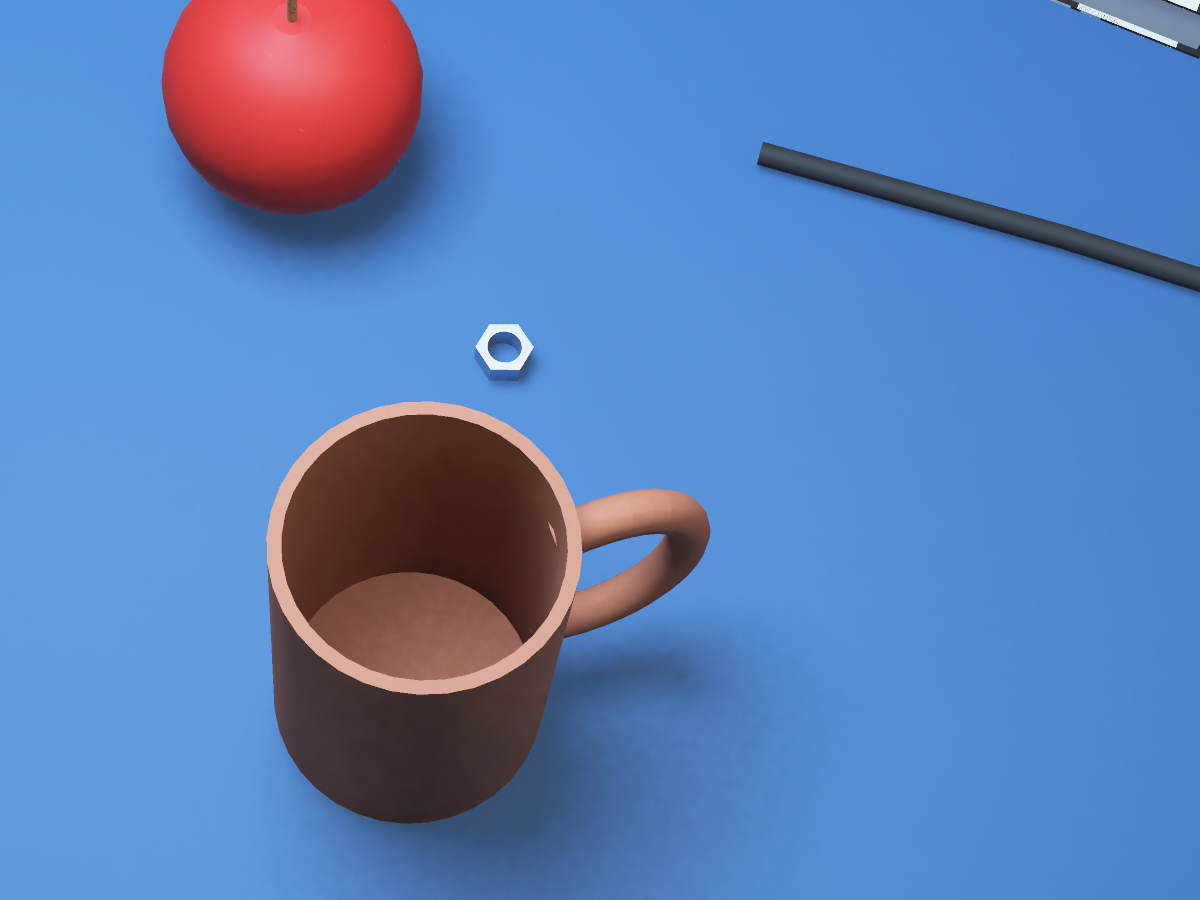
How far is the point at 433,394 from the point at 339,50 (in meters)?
0.09

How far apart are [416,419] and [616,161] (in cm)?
16.3

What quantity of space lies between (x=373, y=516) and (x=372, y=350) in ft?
0.25

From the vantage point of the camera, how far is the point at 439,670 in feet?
1.98

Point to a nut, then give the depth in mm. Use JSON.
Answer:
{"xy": [506, 337], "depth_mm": 642}

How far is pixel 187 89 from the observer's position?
0.61 m

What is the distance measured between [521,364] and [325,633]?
8.7 centimetres

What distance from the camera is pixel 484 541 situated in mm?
583

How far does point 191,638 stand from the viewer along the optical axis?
60.4cm

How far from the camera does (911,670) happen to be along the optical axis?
2.034ft

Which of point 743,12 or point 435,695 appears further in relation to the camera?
point 743,12

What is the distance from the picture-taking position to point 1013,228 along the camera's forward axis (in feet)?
2.19

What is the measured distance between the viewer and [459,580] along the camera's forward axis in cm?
61.2

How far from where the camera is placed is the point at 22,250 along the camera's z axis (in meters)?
0.64

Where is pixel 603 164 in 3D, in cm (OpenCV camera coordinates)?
(0.1, -7.6, 67.0)

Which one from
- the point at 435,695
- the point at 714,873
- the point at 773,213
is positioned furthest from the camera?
the point at 773,213

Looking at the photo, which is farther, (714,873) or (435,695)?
(714,873)

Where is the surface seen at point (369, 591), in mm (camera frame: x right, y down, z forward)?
(-56, 34, 609)
